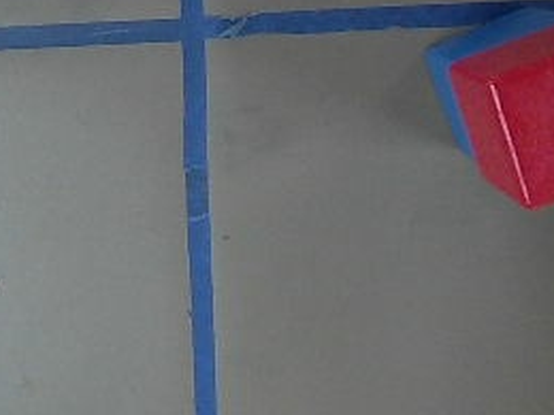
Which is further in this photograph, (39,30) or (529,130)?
(39,30)

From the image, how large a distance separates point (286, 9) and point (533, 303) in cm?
17.5

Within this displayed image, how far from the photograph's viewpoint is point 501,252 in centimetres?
46.1

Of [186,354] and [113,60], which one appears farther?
[186,354]

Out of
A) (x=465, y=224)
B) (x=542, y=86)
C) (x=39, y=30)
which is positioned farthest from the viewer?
(x=465, y=224)

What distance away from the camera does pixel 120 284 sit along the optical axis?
444mm

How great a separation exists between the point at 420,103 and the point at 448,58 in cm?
4.1

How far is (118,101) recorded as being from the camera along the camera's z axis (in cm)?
42.3

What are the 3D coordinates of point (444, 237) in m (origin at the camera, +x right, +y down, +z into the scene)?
(0.074, 0.013, 0.456)

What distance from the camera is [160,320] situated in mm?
451

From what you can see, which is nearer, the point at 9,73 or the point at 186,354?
the point at 9,73

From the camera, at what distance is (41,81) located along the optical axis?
16.42 inches

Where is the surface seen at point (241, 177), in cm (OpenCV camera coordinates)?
(-1.6, -1.3, 43.8)

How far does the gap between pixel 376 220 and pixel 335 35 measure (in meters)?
0.085

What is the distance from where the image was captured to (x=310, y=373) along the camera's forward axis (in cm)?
46.6

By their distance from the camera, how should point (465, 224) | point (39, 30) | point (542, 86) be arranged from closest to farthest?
point (542, 86), point (39, 30), point (465, 224)

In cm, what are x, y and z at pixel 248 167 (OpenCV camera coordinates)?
(-1.3, -1.8, 43.7)

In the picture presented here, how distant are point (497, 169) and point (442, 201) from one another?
82 millimetres

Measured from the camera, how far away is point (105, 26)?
0.414m

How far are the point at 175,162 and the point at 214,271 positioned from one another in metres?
0.053

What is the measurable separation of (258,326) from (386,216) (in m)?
0.076

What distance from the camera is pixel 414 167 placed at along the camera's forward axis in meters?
0.446

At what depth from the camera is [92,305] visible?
0.446m
